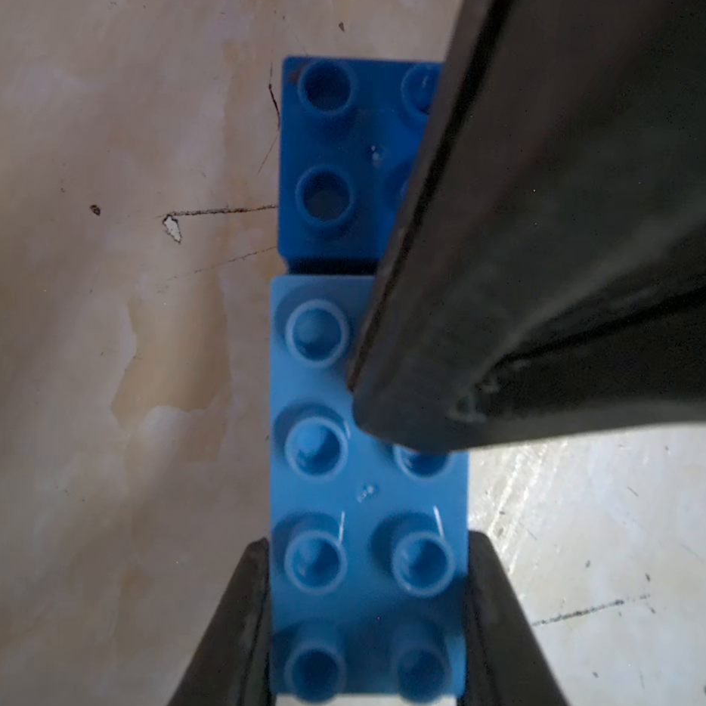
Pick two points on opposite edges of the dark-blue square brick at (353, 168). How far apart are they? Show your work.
True size ≈ 3.0 cm
Edge pixels: (347, 264), (361, 60)
Size in pixels = sqrt((361 - 347)^2 + (264 - 60)^2) = 204 px
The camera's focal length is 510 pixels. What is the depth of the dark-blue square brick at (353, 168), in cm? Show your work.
Distance from the camera = focal length * true size / size in pixels = 510 * 3.0 / 204 = 7.5 cm
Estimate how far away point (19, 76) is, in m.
0.137
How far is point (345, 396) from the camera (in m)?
0.077
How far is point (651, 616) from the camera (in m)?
0.135
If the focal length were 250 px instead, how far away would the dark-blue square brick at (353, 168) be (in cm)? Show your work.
Distance from the camera = focal length * true size / size in pixels = 250 * 3.0 / 204 = 3.7 cm
